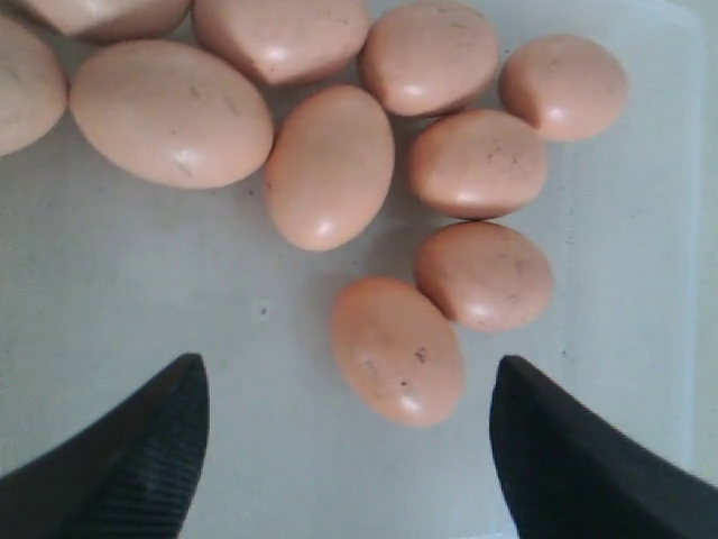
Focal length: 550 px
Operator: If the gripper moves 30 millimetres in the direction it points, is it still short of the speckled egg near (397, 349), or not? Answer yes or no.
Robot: yes
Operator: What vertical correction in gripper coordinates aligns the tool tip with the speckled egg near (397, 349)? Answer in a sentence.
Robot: Move 24 millimetres down.
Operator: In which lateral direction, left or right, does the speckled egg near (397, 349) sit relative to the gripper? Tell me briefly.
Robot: Right, judging by the image.
